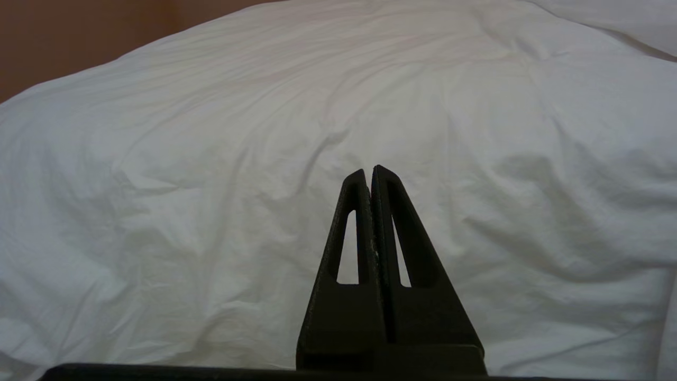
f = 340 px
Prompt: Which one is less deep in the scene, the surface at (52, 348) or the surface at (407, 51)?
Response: The surface at (52, 348)

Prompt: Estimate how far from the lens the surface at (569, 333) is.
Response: 47.0 centimeters

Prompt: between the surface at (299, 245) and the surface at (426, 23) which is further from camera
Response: The surface at (426, 23)

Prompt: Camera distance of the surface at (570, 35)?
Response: 62.8 centimeters

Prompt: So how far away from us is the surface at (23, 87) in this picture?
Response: 140.5 centimeters

